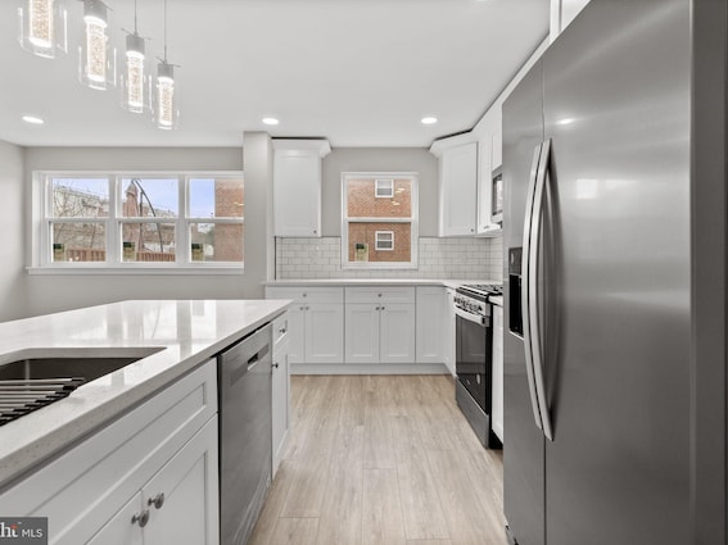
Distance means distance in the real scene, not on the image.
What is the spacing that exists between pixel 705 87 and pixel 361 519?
1946 mm

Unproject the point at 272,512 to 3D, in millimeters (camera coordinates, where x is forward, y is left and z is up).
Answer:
(1935, 420, -1107)

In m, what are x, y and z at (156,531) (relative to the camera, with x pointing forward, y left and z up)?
(0.91, 0.45, -0.56)

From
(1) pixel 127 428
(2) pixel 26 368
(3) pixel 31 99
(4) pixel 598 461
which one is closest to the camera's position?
(1) pixel 127 428

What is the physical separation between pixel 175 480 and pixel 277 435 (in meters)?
1.20

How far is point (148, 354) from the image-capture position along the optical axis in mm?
1126

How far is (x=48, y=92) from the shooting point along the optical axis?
346 centimetres

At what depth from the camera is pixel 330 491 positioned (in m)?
2.11

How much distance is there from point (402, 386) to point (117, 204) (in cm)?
410

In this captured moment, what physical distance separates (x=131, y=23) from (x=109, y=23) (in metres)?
0.11

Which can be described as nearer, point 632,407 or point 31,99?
point 632,407

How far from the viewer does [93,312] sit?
1873 mm

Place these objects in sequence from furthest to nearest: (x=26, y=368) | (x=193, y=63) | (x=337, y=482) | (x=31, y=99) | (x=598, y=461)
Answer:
(x=31, y=99) → (x=193, y=63) → (x=337, y=482) → (x=26, y=368) → (x=598, y=461)

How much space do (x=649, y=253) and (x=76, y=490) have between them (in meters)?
1.05

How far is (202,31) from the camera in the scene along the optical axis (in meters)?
2.52

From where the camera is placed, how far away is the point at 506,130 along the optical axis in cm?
160

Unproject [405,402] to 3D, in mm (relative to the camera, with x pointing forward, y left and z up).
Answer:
(3525, -348, -1094)

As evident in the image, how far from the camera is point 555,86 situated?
1144mm

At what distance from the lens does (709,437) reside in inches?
25.9

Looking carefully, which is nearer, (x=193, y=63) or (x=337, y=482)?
(x=337, y=482)

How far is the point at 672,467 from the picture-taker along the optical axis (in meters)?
0.72

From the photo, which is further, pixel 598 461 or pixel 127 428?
pixel 598 461

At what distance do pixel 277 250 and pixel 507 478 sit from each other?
3.87 meters
